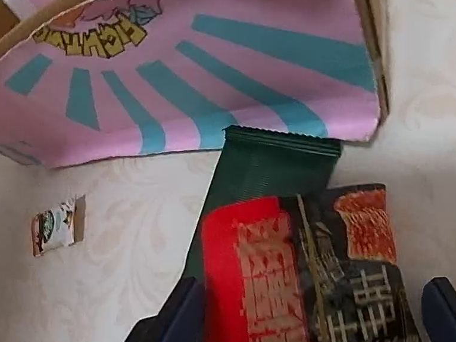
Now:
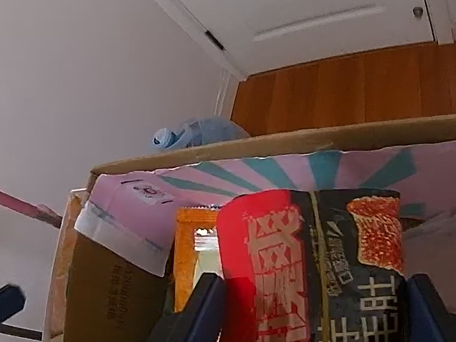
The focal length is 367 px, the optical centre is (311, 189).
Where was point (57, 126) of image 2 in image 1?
hidden
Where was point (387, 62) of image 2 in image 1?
hidden
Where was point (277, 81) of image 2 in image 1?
hidden
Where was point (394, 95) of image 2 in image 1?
hidden
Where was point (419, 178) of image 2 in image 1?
out of view
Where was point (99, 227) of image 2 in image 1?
out of view
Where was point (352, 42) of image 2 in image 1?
out of view
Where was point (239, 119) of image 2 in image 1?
hidden
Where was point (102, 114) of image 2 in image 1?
hidden
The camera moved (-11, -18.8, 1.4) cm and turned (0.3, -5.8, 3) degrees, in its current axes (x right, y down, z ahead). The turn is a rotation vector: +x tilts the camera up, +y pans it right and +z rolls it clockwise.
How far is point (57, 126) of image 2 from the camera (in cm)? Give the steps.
Same point in image 1: hidden, so can't triangulate
Estimated depth ≈ 74.8 cm
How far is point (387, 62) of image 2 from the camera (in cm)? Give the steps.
Same point in image 1: hidden, so can't triangulate
Estimated depth ≈ 121.3 cm
